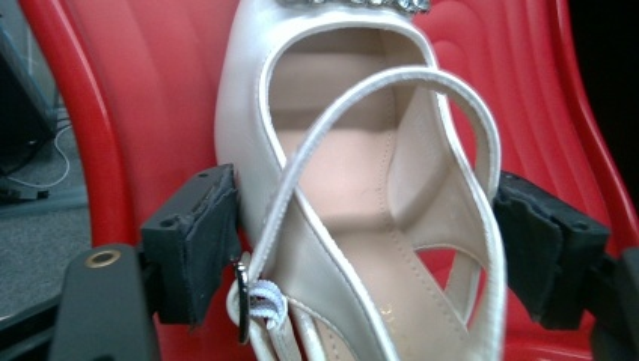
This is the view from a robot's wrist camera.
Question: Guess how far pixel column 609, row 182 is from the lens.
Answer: 19.9 centimetres

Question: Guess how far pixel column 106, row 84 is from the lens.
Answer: 11.5 centimetres

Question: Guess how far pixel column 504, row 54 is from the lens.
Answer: 19.3 centimetres

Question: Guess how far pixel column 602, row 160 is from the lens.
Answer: 20.0 centimetres

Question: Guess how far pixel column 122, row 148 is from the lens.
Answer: 11.6 centimetres

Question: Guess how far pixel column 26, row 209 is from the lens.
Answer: 112.2 centimetres

